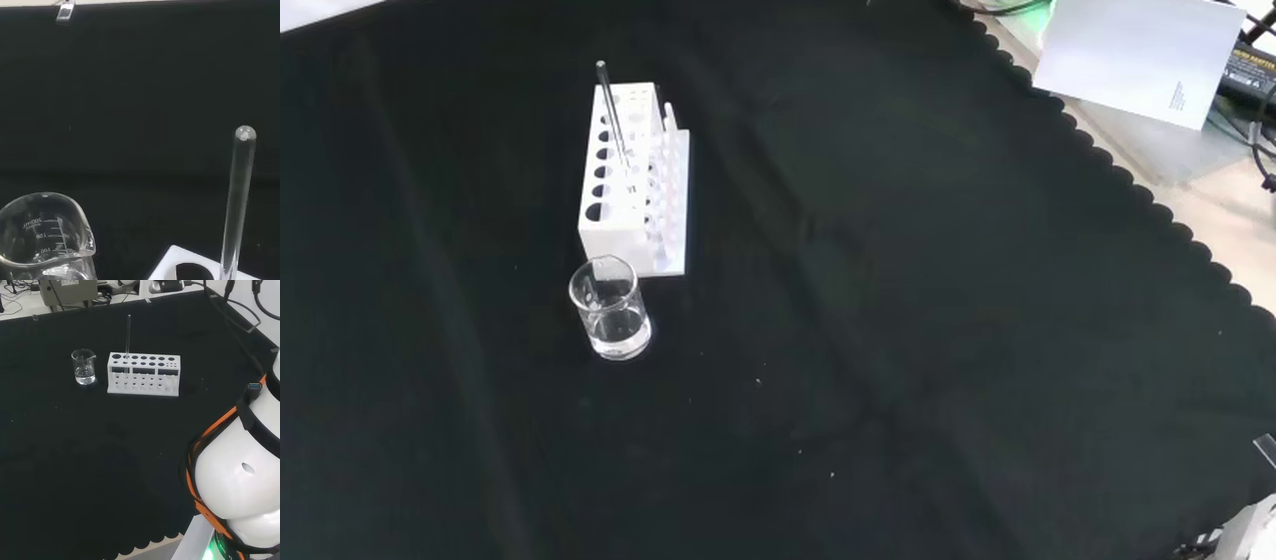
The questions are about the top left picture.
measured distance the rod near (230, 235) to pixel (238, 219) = 0.011m.
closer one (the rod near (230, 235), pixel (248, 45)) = The rod near (230, 235).
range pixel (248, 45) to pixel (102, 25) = 0.192m.
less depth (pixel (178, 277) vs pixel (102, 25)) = Pixel (178, 277).
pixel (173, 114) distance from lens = 0.648m.
